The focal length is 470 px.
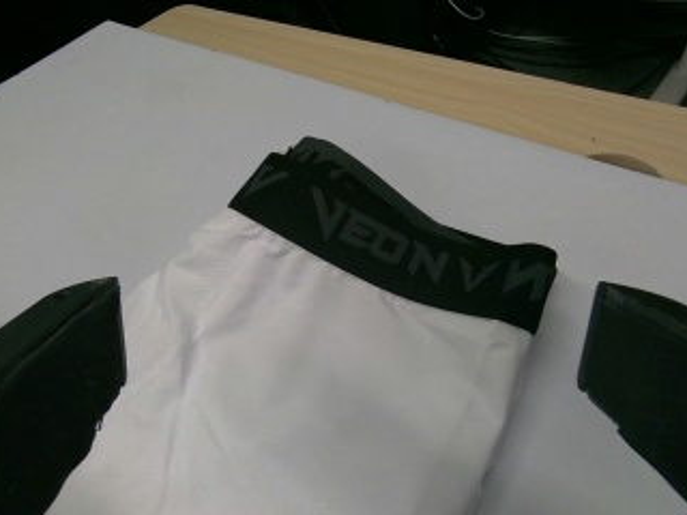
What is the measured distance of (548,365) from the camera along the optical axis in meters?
0.20

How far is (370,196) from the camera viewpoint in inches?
8.80

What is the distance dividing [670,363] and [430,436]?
118 mm

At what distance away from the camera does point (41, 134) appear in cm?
38.5

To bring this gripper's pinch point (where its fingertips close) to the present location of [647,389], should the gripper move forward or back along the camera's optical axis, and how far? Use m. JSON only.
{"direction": "back", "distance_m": 0.034}

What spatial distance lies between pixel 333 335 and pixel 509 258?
0.08m

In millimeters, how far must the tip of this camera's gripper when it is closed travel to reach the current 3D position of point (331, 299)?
100

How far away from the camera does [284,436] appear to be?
0.618 ft

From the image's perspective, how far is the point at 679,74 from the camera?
133.1 cm

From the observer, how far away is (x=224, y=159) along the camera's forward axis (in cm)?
31.8

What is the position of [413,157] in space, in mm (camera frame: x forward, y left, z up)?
(291, -42, 61)

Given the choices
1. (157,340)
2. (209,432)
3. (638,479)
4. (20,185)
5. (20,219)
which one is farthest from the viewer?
(20,185)

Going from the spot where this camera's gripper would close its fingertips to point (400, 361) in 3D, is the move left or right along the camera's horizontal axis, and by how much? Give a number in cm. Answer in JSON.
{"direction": "right", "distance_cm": 2.4}

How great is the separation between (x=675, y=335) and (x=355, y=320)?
0.14 metres

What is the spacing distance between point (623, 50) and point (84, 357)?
1.76 metres

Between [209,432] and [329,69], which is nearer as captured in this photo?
[209,432]

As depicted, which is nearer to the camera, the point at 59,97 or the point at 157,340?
the point at 157,340

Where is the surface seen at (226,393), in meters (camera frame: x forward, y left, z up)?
(0.203, 0.052, -0.060)

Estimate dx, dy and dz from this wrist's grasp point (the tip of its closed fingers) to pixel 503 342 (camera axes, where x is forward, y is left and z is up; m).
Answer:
(0.074, -0.062, -0.026)

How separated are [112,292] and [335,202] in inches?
5.91

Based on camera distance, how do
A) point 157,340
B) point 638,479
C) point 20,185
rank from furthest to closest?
1. point 20,185
2. point 157,340
3. point 638,479

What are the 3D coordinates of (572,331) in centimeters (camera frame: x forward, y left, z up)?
(20.4, -9.5, -3.1)

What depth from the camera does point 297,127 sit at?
1.089 ft

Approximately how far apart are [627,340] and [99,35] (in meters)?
0.60

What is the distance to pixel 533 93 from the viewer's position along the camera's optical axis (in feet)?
1.16

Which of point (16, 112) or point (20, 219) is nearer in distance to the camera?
point (20, 219)

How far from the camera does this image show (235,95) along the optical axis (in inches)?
14.76
